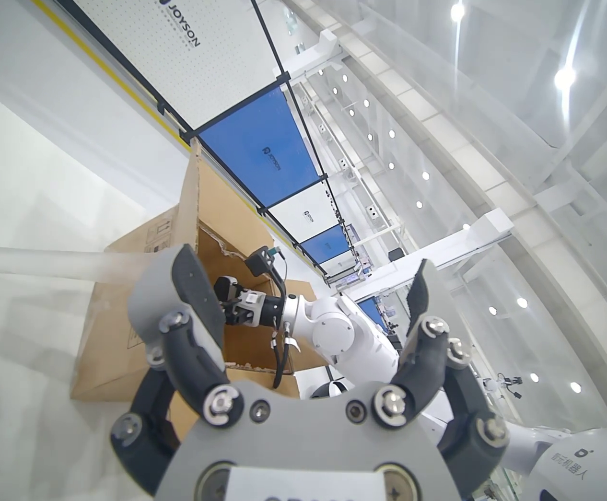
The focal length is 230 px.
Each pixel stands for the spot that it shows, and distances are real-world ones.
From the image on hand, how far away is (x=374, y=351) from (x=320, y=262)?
5023 mm

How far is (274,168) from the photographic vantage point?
285.7 centimetres

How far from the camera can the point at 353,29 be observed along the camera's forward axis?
7.562 metres

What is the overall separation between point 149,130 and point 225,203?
5.980ft

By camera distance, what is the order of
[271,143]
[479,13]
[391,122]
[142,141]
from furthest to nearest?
[391,122] > [479,13] > [271,143] > [142,141]

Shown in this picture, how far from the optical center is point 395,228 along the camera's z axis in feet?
27.147

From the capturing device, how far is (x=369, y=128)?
8.559 meters

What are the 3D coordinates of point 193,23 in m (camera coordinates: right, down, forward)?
(-0.796, -1.630, 1.542)

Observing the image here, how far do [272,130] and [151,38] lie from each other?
120.0 cm

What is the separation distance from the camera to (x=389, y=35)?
6.828 metres

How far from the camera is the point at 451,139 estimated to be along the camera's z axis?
6.680 m

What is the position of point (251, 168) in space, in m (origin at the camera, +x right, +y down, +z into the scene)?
(-0.622, -0.994, 2.754)

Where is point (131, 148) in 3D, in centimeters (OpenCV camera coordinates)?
(-112.8, -66.6, 147.0)

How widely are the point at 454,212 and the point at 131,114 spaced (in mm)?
8467

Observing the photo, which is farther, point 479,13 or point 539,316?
point 539,316

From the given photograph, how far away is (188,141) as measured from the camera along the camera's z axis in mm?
2248

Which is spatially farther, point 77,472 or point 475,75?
point 475,75

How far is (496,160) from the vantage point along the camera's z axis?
20.146 feet

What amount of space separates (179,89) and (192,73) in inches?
6.98

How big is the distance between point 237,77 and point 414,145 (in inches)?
304.49

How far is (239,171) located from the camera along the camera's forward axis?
9.027 ft

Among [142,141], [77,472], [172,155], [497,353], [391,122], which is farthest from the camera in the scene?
[391,122]

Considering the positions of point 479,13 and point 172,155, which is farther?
point 479,13
